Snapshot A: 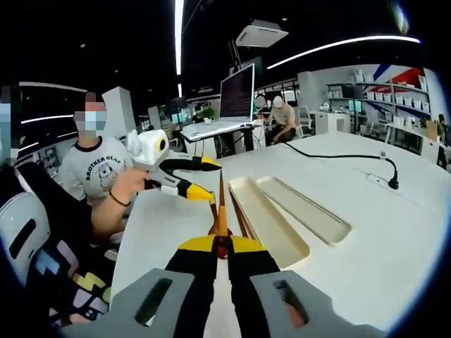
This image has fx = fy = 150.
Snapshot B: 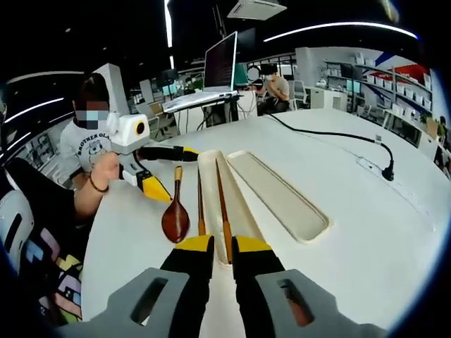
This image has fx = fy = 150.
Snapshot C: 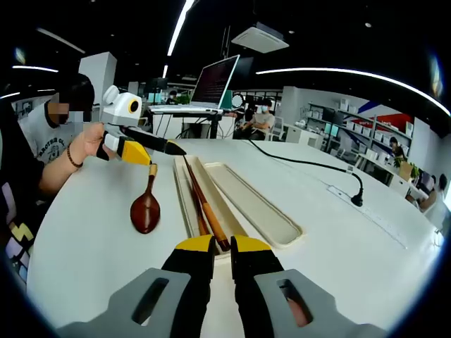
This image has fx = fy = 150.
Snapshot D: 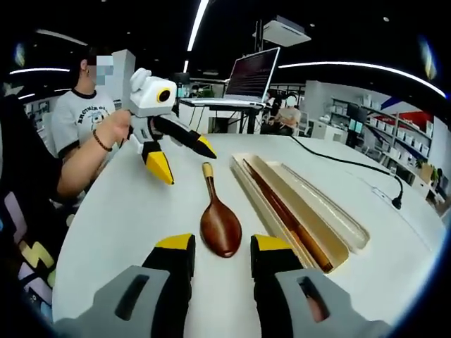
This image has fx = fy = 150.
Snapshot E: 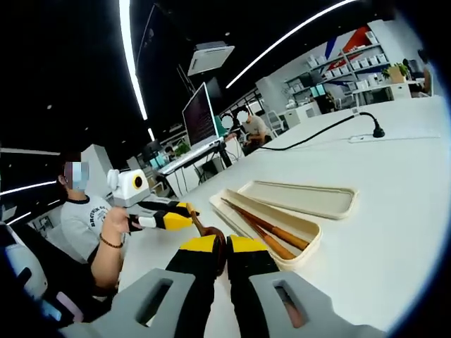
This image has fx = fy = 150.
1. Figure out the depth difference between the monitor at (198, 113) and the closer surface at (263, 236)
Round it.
48cm
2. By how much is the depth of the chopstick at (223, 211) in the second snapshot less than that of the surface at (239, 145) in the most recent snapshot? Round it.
190cm
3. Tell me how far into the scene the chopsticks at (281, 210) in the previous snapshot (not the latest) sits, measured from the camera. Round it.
16cm
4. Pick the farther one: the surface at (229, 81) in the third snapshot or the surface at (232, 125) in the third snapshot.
the surface at (232, 125) in the third snapshot
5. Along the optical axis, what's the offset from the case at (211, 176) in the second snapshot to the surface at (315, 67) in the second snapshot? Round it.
330cm
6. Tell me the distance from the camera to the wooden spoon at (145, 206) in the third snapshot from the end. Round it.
16cm
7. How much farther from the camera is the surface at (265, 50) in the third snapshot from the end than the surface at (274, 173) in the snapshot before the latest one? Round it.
234cm
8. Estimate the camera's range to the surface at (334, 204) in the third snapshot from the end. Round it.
25cm
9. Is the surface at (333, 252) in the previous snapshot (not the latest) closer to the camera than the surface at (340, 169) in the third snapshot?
yes
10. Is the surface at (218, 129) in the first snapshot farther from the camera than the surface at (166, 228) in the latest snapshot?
yes
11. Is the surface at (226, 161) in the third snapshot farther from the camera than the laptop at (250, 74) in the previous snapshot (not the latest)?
no
